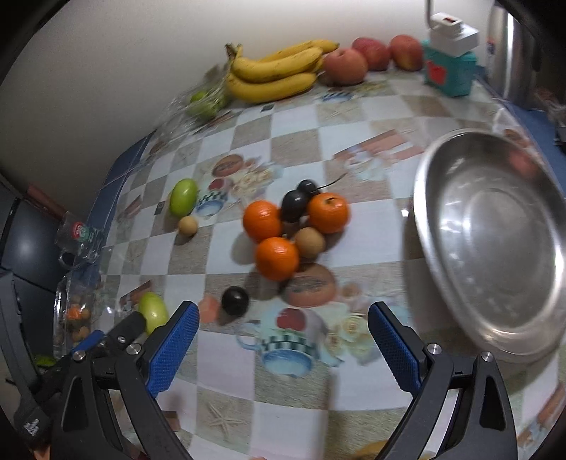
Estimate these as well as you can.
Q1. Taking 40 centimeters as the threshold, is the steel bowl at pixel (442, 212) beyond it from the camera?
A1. No.

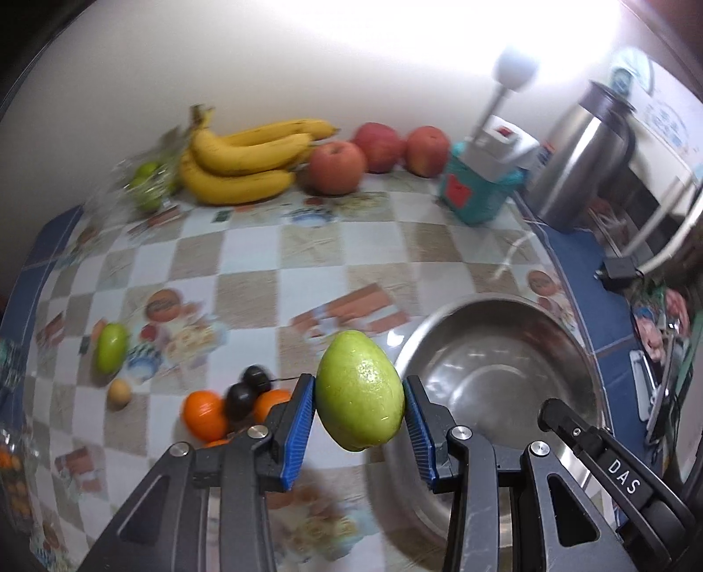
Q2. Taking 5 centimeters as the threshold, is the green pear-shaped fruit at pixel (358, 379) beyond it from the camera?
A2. Yes.

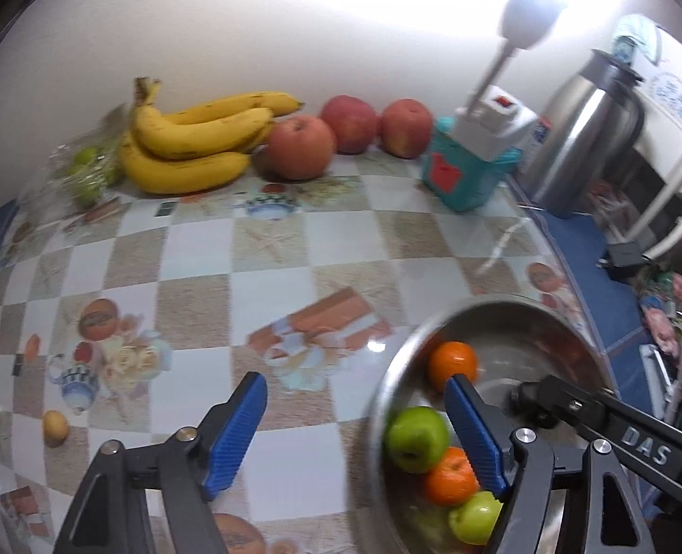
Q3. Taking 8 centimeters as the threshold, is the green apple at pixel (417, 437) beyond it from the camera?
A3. Yes.

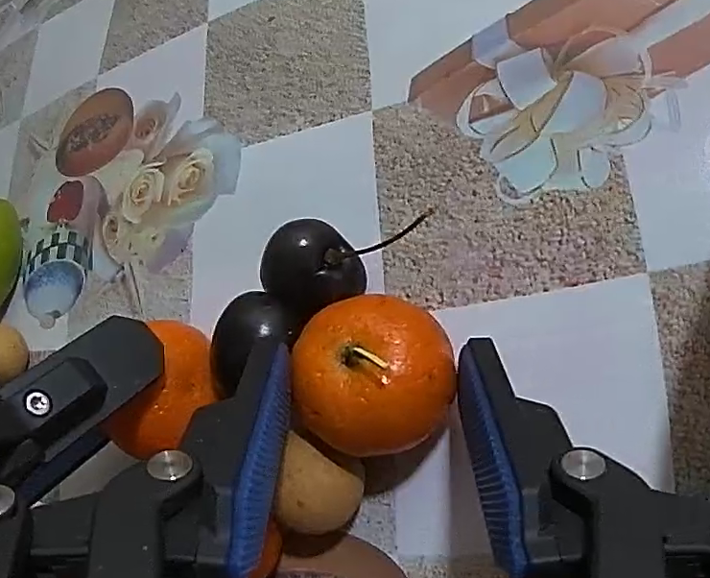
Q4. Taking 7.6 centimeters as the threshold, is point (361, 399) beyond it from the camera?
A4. Yes.

